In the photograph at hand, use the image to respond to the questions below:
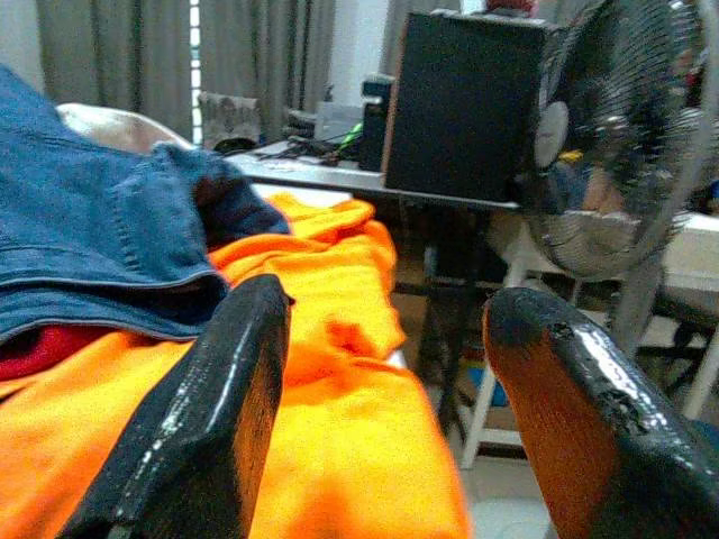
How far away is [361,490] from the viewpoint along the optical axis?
0.572 ft

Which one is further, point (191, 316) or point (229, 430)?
point (191, 316)

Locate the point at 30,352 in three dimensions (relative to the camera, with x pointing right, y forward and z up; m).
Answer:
(-0.156, 0.213, -0.042)

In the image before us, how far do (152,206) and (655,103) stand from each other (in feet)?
2.038

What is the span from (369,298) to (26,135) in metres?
0.317

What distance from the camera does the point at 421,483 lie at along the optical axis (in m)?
0.182

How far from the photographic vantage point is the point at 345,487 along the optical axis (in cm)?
17.4

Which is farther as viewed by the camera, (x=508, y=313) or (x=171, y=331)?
(x=171, y=331)

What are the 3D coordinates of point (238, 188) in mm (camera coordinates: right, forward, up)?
(-115, 424, 71)

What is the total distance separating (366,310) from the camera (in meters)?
0.355

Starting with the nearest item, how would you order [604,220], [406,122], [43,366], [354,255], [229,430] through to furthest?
[229,430]
[43,366]
[354,255]
[604,220]
[406,122]

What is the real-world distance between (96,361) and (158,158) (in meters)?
0.176

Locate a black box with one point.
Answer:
(463,102)

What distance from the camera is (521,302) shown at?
89 millimetres

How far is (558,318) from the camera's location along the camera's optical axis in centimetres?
7.8

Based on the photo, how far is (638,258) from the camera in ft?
2.082

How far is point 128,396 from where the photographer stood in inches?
7.44

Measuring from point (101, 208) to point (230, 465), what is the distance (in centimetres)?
34.7
